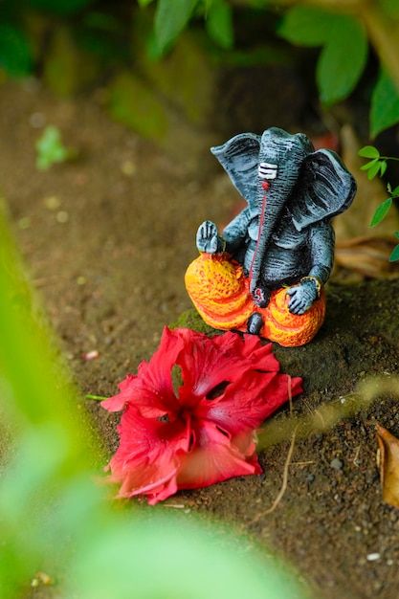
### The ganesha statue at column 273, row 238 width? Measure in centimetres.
6.8 centimetres

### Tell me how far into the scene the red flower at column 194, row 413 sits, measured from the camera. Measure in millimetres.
634 millimetres

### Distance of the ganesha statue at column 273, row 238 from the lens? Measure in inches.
25.7 inches

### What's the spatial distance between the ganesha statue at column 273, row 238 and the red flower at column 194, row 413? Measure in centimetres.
10.0 centimetres

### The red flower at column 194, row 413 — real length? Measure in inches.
4.3 inches

